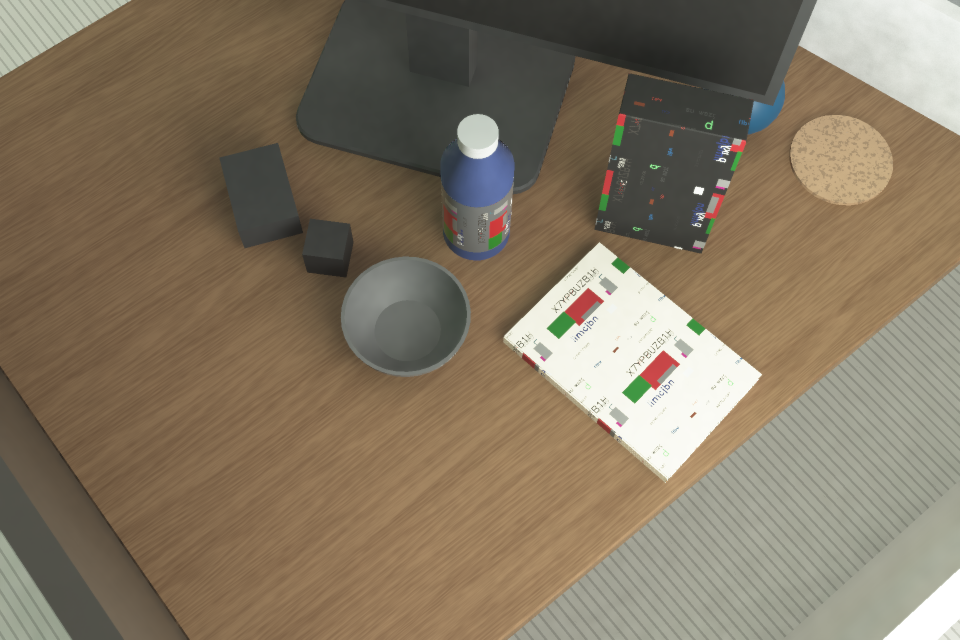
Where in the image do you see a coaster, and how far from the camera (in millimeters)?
(841, 160), 1034 millimeters

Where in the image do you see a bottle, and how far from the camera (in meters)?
(477, 190), 0.894 meters

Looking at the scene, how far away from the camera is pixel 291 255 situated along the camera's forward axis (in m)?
0.997

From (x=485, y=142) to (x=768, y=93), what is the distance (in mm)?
233

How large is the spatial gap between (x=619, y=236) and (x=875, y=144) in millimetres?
245

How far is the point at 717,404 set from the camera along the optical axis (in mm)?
935

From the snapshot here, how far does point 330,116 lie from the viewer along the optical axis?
3.411 feet

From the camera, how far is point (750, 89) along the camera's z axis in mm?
925

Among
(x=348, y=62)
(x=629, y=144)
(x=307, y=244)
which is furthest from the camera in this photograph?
(x=348, y=62)

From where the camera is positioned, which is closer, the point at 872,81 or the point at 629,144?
the point at 629,144

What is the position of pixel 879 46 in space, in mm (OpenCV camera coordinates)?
(344, -236, 1026)

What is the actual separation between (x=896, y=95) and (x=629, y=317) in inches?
13.09

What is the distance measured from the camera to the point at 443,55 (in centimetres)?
102.2

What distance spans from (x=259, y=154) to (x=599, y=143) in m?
0.293

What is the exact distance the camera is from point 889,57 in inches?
40.52

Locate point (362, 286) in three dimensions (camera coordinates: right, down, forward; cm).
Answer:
(-9.4, -2.7, 95.6)

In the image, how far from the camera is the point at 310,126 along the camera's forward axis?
1.035 meters

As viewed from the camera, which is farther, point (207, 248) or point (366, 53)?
point (366, 53)

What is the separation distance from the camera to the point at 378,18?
108.2 centimetres
